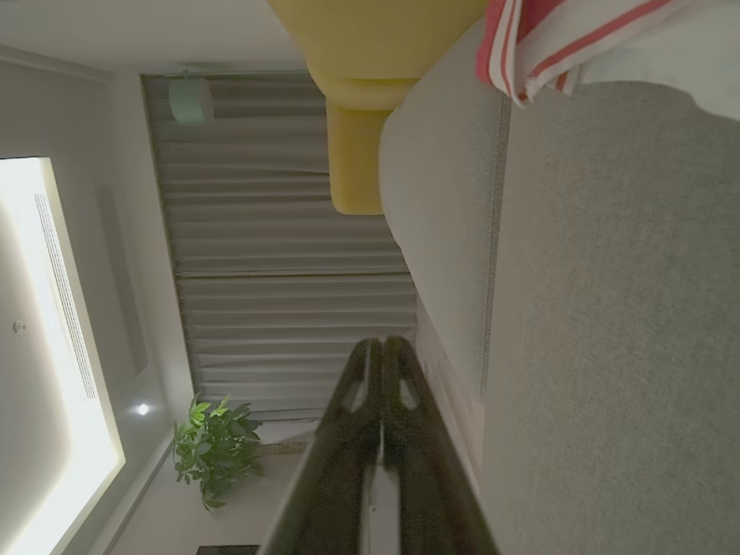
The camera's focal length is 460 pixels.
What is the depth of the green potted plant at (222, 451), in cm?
337.7
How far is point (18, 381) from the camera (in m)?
2.56
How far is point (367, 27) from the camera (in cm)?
78.9
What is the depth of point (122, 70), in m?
3.08
